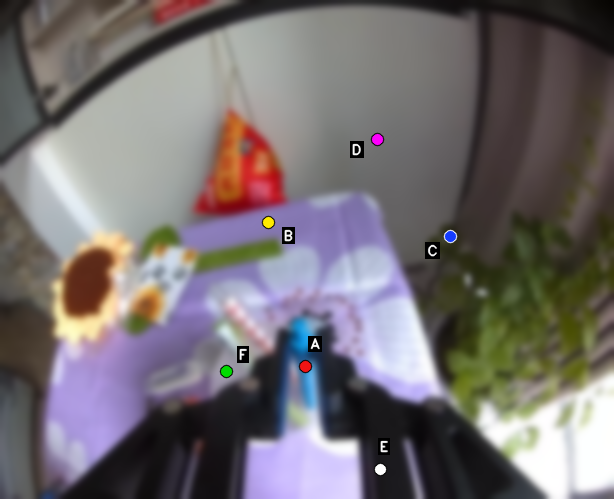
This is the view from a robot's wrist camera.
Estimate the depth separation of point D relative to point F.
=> 38.6 centimetres
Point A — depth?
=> 11.9 centimetres
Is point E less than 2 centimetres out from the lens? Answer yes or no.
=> no
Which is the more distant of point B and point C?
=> point C
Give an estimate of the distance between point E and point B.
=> 34.6 centimetres
